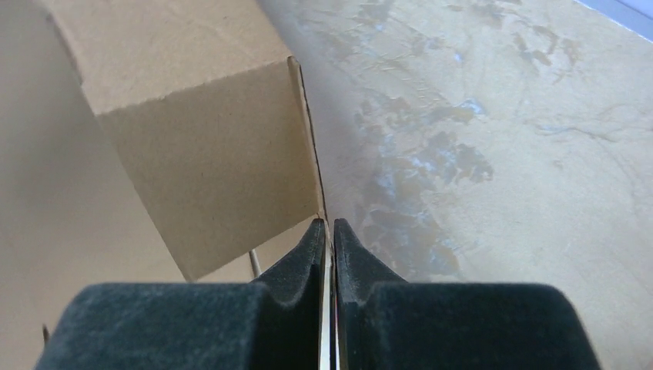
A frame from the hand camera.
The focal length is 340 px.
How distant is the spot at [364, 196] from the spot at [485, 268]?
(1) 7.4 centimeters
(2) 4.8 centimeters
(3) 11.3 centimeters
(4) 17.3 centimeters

3

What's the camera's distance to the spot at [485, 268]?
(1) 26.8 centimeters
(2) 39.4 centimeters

1

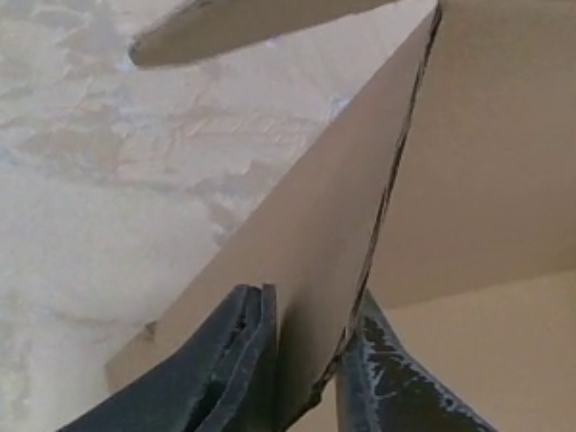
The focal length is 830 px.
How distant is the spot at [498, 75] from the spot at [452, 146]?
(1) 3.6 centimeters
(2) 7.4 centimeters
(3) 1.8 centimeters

1

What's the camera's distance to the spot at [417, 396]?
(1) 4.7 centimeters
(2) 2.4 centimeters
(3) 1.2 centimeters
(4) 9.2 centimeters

4

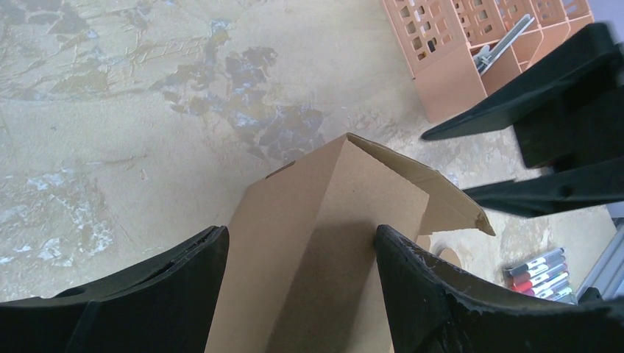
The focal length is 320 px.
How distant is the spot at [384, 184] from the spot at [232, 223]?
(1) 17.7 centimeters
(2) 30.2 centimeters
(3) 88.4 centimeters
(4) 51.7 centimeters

1

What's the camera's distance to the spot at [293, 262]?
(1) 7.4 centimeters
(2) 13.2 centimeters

2

